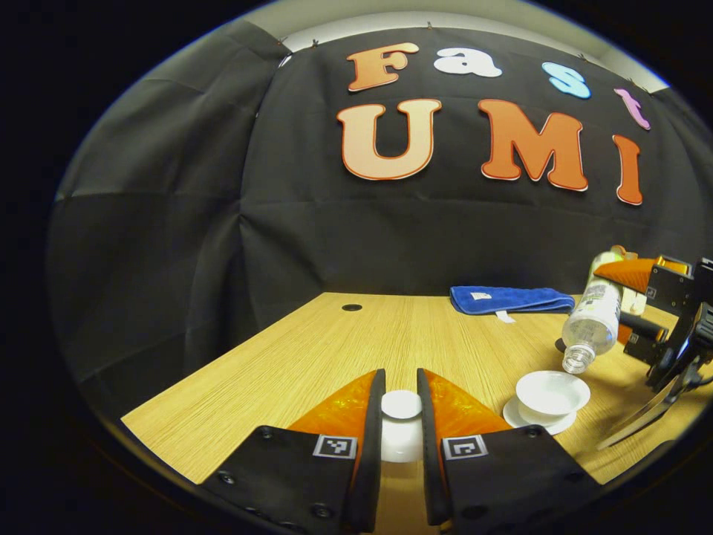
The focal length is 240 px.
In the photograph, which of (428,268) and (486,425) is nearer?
(486,425)

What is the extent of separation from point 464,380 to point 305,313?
16.58 inches

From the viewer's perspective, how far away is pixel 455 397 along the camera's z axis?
3.95 inches

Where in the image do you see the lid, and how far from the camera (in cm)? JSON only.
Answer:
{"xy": [401, 405], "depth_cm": 10.1}

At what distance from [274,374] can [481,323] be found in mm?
448

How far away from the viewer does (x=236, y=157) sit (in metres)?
0.591

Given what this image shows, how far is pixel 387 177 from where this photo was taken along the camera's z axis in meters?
0.603

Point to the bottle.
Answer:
(591, 327)

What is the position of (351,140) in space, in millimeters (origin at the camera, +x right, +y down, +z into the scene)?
(-31, -414, 594)

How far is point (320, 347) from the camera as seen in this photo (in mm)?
410

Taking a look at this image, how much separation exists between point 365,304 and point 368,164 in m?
0.444

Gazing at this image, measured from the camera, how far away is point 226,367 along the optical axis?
32.0cm

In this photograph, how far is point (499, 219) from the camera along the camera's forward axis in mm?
550

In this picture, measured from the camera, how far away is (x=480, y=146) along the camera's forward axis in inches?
19.73

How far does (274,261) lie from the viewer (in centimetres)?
72.2

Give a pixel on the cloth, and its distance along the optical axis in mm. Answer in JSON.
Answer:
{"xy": [512, 299], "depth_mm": 531}

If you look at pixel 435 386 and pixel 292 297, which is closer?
pixel 435 386

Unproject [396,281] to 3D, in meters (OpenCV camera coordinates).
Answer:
(0.120, 0.049, 0.701)

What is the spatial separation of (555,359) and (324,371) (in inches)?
15.29

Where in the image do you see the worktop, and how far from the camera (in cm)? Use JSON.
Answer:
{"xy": [339, 349], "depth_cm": 40.3}
